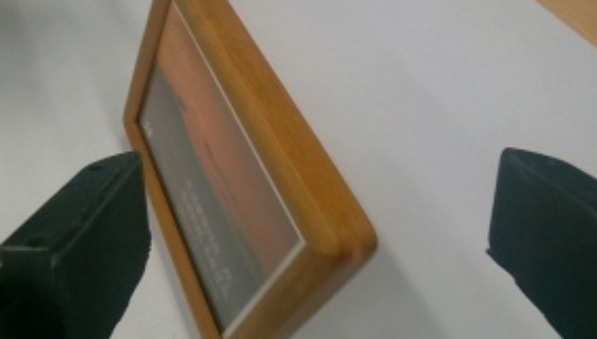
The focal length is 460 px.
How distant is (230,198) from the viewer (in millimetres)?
194

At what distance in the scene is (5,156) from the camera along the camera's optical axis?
28.0 cm

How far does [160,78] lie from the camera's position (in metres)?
0.241

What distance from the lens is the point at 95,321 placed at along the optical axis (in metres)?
0.071

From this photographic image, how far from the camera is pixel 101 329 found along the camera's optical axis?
73mm

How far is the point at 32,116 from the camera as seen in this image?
29.6 cm

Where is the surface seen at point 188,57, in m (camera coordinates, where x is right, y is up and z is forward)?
(-0.052, 0.053, 0.211)

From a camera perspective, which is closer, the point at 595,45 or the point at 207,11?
the point at 207,11

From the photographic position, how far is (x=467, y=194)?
0.934 ft

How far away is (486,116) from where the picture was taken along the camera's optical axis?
316 mm

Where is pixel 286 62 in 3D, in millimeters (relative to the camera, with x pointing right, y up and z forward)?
(-9, 79, 332)

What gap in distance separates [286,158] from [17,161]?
0.695ft

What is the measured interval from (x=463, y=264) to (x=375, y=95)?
0.412ft

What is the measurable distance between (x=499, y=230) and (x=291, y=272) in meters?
0.080

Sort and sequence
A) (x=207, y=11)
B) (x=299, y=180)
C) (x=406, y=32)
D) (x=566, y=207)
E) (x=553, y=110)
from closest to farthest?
(x=566, y=207), (x=299, y=180), (x=207, y=11), (x=553, y=110), (x=406, y=32)

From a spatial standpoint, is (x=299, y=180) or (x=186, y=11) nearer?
(x=299, y=180)

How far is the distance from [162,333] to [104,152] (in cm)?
12.1

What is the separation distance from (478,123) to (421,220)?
88 millimetres

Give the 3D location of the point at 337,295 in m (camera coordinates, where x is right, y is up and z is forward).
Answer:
(0.021, -0.067, 0.249)

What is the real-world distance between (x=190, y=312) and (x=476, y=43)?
282 mm

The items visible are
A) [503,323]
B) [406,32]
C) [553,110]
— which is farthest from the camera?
[406,32]

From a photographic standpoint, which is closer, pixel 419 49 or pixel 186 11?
pixel 186 11

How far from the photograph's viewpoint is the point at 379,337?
0.787 ft
